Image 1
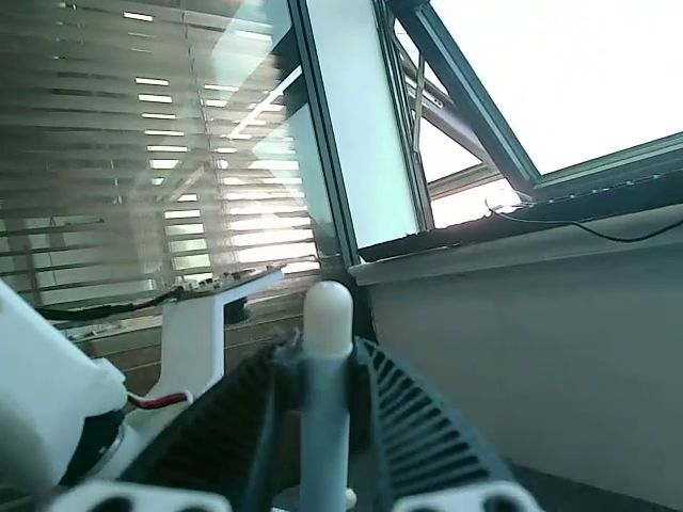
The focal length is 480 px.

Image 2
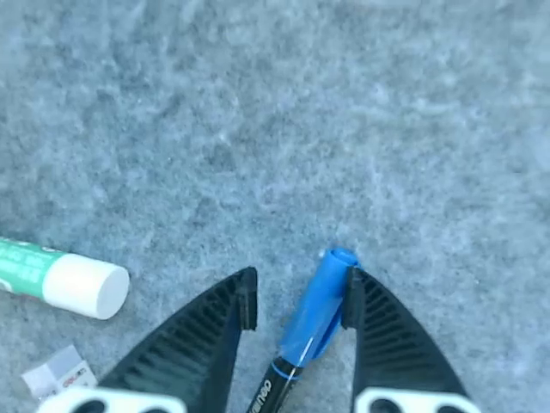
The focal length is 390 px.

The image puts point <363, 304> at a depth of 11.0 cm.
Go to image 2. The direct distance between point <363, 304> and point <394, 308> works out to 0.9 cm.
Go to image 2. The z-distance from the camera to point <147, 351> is 9.1 cm.
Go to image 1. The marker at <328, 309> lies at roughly 12.3 cm from the camera.
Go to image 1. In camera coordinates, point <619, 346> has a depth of 46.4 cm.
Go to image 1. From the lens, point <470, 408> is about 64.4 cm away.
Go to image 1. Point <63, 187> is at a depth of 62.3 cm.
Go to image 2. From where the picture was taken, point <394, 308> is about 10.9 cm away.
